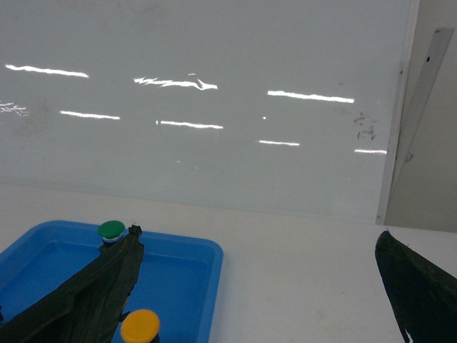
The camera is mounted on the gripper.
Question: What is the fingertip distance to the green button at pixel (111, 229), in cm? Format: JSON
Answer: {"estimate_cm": 37.1}

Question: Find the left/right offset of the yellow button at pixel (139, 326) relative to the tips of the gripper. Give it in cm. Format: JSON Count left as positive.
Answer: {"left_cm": 10.4}

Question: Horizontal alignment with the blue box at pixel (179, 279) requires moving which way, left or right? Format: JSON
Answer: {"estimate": "left"}

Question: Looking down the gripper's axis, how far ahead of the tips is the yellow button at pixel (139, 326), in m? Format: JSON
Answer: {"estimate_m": 0.097}

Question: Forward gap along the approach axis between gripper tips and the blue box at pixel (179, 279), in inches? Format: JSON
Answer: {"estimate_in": 8.9}

